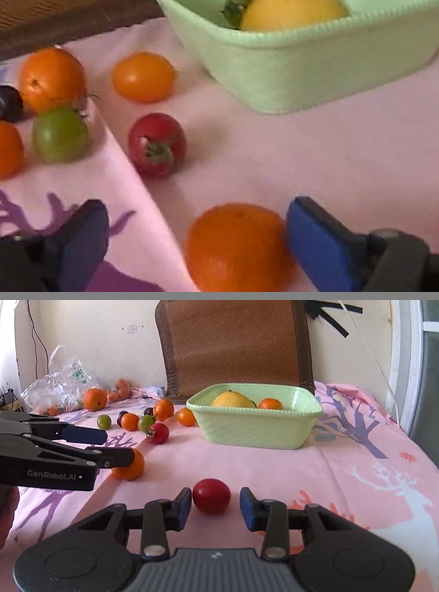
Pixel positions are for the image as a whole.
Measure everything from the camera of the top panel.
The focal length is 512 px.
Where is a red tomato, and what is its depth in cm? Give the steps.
Pixel: (156, 143)
Opposite edges: (139, 119), (175, 171)
Size in pixels = √((175 - 139)² + (171 - 119)²) = 63 px
Physical size ≈ 2.8 cm
Depth = focal length · physical size / size in pixels = 512 · 2.8 / 63 = 22.8 cm
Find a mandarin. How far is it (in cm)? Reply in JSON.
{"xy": [238, 253], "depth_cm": 15.3}
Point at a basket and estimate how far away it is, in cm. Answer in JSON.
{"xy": [329, 60], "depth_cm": 25.2}
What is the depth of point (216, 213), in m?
0.167
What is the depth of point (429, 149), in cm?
23.1
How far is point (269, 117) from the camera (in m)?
0.269
